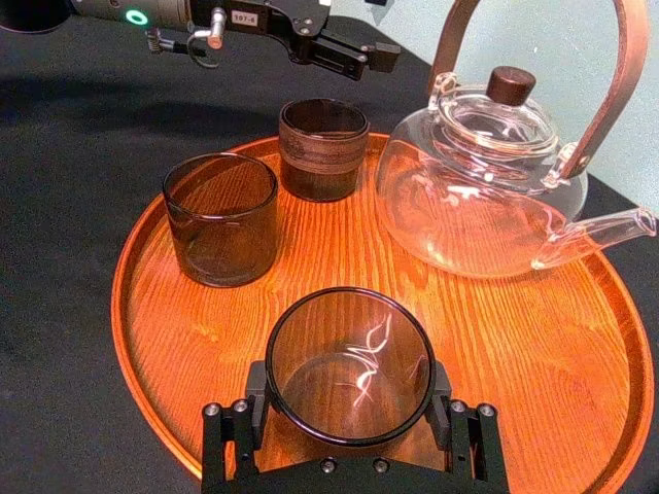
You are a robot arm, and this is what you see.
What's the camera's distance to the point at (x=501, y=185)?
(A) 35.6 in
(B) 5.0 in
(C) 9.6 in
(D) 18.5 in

(C)

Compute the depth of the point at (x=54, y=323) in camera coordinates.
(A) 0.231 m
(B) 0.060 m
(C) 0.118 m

(A)

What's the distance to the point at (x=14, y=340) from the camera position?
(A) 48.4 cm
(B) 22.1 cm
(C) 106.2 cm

(B)

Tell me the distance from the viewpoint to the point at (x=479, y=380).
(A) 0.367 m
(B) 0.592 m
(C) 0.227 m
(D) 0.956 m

(C)

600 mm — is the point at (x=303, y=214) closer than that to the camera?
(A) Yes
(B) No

(A)

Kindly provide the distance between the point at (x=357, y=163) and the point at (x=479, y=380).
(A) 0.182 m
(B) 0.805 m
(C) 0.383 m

(A)

